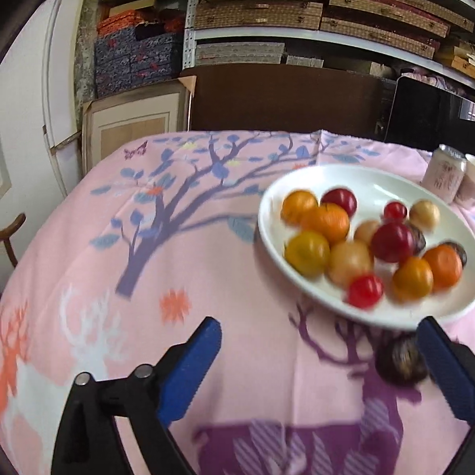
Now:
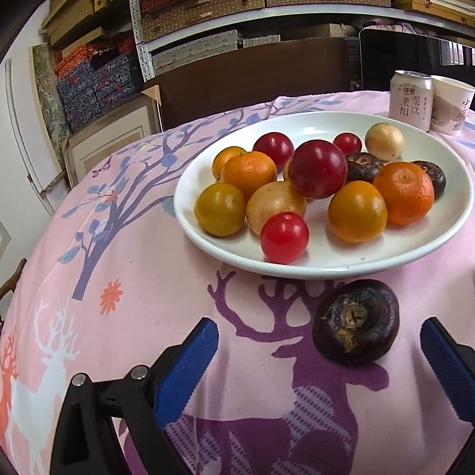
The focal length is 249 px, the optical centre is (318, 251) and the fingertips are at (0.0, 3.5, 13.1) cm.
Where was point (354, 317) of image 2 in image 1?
[410, 357]
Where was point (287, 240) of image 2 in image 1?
[371, 295]
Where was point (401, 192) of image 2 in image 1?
[442, 270]
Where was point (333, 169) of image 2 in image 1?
[408, 247]
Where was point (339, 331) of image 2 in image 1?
[401, 365]
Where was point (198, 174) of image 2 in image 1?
[270, 205]
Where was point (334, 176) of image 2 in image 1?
[407, 253]
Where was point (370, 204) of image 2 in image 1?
[425, 277]
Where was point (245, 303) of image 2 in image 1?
[324, 335]
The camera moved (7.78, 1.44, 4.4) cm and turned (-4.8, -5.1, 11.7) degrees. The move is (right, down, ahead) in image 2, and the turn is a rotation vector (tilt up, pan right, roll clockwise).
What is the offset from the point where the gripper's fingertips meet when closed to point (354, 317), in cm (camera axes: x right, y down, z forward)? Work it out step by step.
In image 1: (410, 357)
Lens distortion: too large to triangulate
Depth by eye ≈ 11.8 cm
Right of the camera = (x − centre x) × depth / focal length = (354 − 318) × 11.8 / 249 = 1.7 cm
Down from the camera = (y − centre y) × depth / focal length = (317 − 251) × 11.8 / 249 = 3.1 cm
Offset = (right, down, depth) − fingertips = (1.7, 3.1, 11.8) − (0.0, 3.5, 13.1) = (1.7, -0.4, -1.3) cm
Between the fingers? yes
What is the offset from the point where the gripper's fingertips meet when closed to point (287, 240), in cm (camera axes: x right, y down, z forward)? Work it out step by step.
In image 1: (371, 295)
Lens distortion: small
Without the rotation = (371, 295) rotated by (4.8, 5.1, -11.7) degrees = (400, 261)
Parallax in x = 400 − 287 = 113 px
Pixels from centre = 400 − 318 = 82 px
Depth = (focal length × move right − pixels from centre × move ahead) / parallax = (249 × 7.78 − 82 × 4.4) / 113 = (1937.22 − 360.8) / 113 = 1576.42 / 113 = 14.0 cm
Right of the camera = (x − centre x) × depth / focal length = (287 − 318) × 14.0 / 249 = -1.7 cm
Down from the camera = (y − centre y) × depth / focal length = (240 − 251) × 14.0 / 249 = -0.6 cm
Offset = (right, down, depth) − fingertips = (-1.7, -0.6, 14.0) − (0.0, 3.5, 13.1) = (-1.7, -4.1, 0.9) cm
Between the fingers? no
